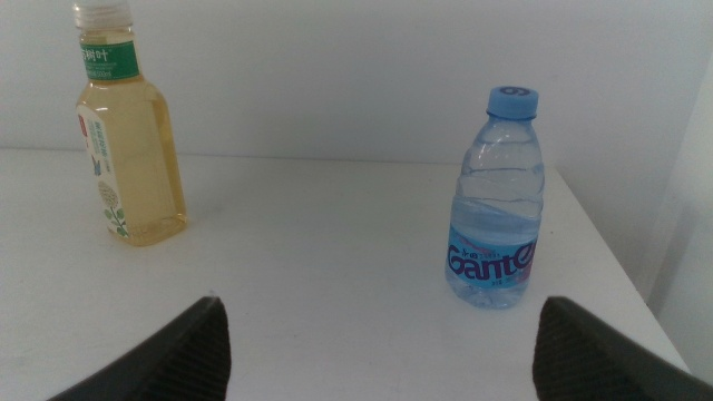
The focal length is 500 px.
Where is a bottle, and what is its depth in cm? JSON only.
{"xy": [496, 207], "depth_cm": 35.1}
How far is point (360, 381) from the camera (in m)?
0.320
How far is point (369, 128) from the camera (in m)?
0.620
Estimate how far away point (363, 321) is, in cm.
37.1
